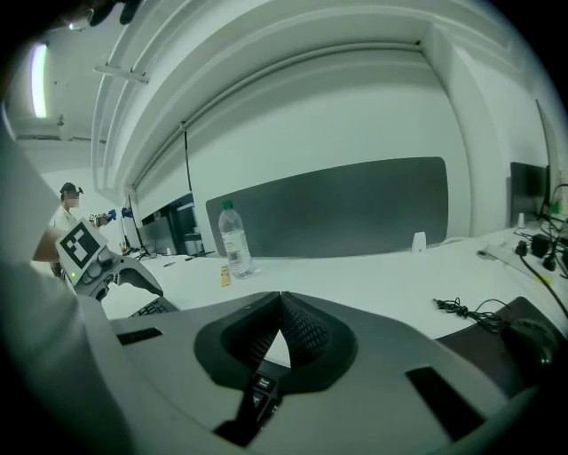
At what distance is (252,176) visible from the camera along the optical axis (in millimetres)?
714

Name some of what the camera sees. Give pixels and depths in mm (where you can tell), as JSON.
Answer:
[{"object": "grey partition panel", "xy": [356, 210], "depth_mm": 320}, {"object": "mouse", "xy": [530, 337]}]

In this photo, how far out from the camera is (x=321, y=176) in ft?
1.090

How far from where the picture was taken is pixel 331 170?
320 mm

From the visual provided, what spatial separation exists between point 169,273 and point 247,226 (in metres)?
0.405

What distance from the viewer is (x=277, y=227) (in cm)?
41.0

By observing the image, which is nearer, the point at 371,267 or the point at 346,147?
the point at 371,267

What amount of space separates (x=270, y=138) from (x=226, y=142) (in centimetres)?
31.0

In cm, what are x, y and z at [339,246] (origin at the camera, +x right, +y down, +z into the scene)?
(15.8, 5.8, 36.0)

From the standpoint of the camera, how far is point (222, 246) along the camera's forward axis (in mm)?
505

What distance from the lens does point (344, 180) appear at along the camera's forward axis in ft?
1.030

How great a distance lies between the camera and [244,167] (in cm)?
72.2

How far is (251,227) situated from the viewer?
0.442 metres

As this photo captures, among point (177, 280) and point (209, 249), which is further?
point (209, 249)

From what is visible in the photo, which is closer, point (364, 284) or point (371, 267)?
point (364, 284)

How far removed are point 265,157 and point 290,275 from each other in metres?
0.599

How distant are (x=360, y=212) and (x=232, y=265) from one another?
37.2cm

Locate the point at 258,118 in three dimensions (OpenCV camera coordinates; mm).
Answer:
(-137, -598, 629)
